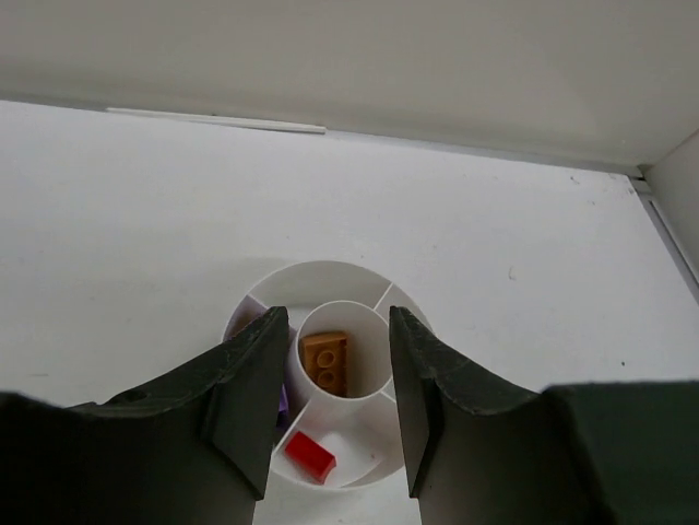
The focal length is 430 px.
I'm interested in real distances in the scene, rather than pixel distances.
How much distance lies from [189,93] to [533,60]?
39.0 cm

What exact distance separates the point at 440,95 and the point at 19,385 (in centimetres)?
49.8

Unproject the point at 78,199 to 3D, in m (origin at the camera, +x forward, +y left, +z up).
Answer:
(0.381, 0.247, 0.062)

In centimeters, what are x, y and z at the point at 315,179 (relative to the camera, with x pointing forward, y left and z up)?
(46.6, 4.1, 9.6)

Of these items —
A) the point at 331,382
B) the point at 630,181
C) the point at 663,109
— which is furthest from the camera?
the point at 630,181

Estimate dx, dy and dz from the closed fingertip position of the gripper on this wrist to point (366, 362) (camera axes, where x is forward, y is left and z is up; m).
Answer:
(0.135, -0.015, -0.046)

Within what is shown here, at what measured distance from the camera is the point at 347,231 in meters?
0.443

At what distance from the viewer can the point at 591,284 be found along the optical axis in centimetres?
49.9

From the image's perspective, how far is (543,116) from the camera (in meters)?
0.563

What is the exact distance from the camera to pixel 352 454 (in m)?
0.335

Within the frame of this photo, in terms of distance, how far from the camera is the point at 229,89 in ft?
1.545

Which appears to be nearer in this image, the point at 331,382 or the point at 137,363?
the point at 331,382

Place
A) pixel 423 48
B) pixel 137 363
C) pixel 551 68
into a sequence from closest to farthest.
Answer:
pixel 137 363
pixel 423 48
pixel 551 68

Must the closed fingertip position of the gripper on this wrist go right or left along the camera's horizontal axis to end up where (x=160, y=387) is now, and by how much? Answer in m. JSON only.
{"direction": "left", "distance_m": 0.030}

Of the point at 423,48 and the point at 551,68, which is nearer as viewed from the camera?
the point at 423,48

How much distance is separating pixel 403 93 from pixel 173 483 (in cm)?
51.3

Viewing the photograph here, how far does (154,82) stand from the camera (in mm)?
449

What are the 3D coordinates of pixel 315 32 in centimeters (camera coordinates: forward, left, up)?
(42.3, 3.7, 23.5)

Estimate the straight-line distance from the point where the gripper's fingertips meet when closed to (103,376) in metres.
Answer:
0.253

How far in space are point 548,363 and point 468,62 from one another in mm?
337

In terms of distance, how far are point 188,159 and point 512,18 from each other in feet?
1.190

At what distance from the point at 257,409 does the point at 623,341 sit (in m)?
0.488

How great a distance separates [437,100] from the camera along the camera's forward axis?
1.708ft

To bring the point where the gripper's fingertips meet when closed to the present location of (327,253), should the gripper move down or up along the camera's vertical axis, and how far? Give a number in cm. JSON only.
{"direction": "up", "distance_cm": 3.1}

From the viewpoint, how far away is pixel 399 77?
483mm

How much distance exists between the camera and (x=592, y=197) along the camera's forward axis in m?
0.583

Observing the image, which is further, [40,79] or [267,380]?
[40,79]
